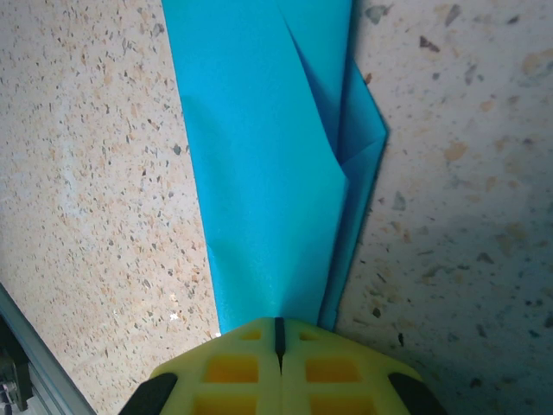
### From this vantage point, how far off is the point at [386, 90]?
6.5 cm.

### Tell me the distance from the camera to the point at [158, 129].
11.4 cm.

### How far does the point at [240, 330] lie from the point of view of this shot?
8.0 cm.

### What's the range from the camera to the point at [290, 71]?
7.5 cm.

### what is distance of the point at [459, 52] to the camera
5.6 cm.

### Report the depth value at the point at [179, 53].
9.7 cm.

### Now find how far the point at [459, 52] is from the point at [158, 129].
9.1 cm.

